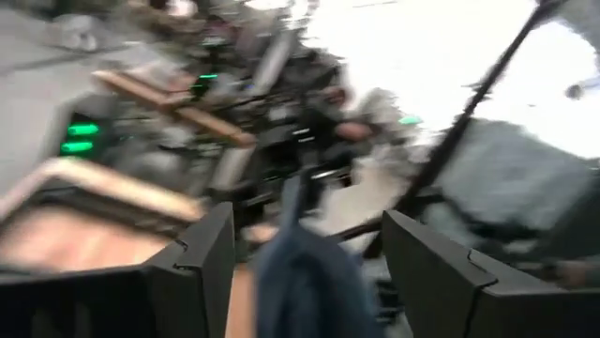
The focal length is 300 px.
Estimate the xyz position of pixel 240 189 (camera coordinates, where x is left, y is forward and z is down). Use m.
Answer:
(0.096, 0.471, 0.027)

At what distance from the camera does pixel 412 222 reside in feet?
0.311

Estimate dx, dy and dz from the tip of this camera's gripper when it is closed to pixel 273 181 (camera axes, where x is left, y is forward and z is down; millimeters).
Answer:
(54, 349, -4)

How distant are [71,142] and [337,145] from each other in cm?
184.1

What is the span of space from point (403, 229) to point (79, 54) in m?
4.323

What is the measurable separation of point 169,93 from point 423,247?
1.989 metres

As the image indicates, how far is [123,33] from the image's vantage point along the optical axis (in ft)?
11.164

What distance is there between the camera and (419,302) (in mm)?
83

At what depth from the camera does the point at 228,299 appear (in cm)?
8.4

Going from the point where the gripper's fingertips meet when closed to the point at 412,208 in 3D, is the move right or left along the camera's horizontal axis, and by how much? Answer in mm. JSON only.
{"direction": "right", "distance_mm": 283}

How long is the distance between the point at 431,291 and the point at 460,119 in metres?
0.771

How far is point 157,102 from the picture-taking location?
176.7 cm

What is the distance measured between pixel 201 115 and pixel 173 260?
1770 mm

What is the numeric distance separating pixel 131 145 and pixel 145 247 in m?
1.877

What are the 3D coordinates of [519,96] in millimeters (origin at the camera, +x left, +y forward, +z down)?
(-1922, 2654, -665)

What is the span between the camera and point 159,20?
329.6cm

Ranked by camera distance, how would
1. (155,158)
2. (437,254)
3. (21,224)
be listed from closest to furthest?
(437,254)
(21,224)
(155,158)

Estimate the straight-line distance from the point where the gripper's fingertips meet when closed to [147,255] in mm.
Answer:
617

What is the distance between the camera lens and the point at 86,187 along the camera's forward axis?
0.680 metres

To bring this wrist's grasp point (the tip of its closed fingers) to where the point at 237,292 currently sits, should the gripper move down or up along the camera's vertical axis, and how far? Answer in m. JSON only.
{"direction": "down", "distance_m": 0.230}

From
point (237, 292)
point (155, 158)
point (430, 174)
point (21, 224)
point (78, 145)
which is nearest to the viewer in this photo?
point (21, 224)

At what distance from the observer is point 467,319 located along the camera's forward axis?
0.213 ft

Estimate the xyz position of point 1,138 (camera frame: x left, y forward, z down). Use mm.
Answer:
(1837, 1836, -201)

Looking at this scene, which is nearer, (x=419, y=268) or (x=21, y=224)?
(x=419, y=268)

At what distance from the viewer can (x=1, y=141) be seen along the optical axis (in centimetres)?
181.2

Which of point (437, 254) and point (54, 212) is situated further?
point (54, 212)

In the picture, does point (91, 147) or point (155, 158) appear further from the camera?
point (155, 158)
